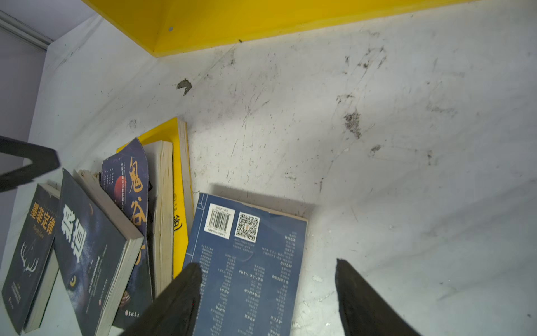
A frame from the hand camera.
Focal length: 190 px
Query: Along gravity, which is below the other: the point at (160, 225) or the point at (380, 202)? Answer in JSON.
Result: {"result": "point at (380, 202)"}
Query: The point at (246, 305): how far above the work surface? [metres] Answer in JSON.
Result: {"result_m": 0.018}
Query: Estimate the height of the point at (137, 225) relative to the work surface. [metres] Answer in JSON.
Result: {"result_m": 0.036}
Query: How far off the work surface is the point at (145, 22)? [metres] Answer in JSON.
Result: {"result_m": 0.035}
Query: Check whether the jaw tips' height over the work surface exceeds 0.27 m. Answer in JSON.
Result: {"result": false}
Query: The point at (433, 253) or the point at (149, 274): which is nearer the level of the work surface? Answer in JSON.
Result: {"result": "point at (433, 253)"}
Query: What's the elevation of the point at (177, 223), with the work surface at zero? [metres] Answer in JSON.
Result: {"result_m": 0.016}
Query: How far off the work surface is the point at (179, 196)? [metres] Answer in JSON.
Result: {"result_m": 0.017}
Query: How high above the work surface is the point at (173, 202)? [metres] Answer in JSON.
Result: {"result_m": 0.017}
